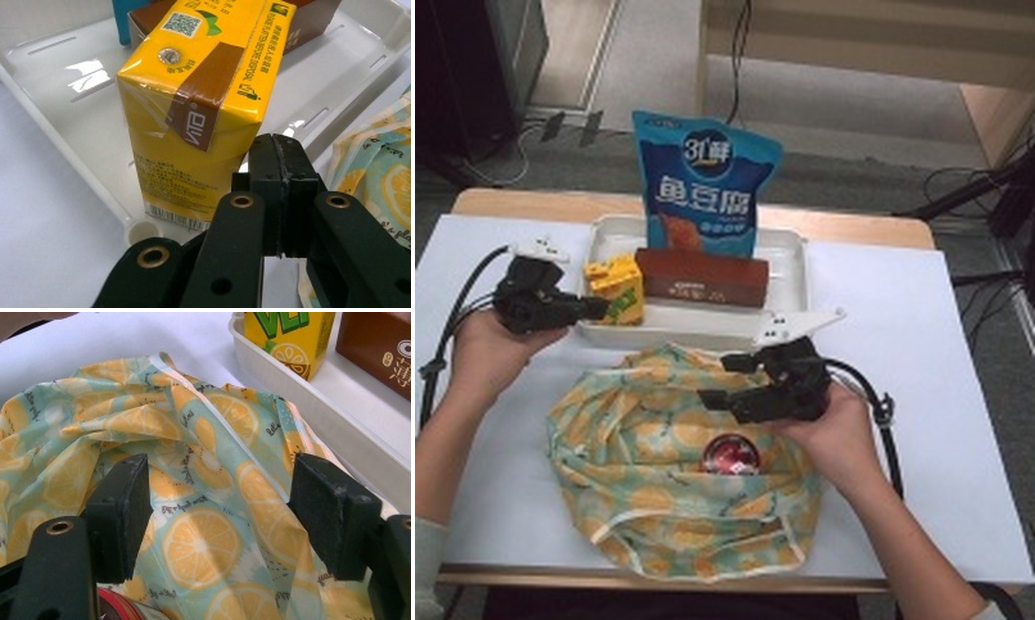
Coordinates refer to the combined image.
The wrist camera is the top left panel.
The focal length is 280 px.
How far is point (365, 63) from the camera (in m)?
0.273
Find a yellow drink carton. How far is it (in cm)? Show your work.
Location: (199, 97)
Endpoints: (124, 65), (261, 120)
Apparent size = sqrt((261 - 124)^2 + (120 - 65)^2) = 148 px
Physical size ≈ 4.7 cm
Distance = focal length * physical size / apparent size = 280 * 4.7 / 148 = 8.9 cm
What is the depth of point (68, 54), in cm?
20.7
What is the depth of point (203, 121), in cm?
9.3
